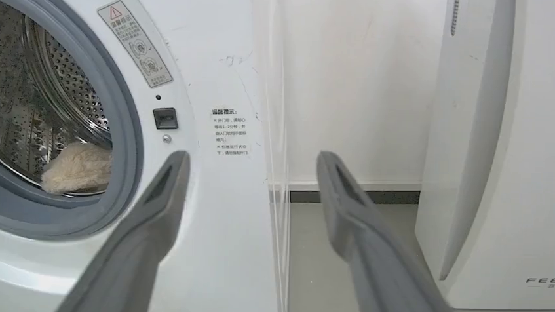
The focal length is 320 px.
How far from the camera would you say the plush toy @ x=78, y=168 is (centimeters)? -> I'd say 46.1 centimeters.
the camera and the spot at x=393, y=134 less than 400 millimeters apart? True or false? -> false
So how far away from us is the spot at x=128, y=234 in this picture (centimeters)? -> Close to 7.6 centimeters.
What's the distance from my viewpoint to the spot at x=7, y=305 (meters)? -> I'd estimate 0.459 meters.
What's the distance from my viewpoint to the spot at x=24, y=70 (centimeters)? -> 60.9 centimeters or so.
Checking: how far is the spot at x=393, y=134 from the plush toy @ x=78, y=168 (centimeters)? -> I'd say 70.9 centimeters.
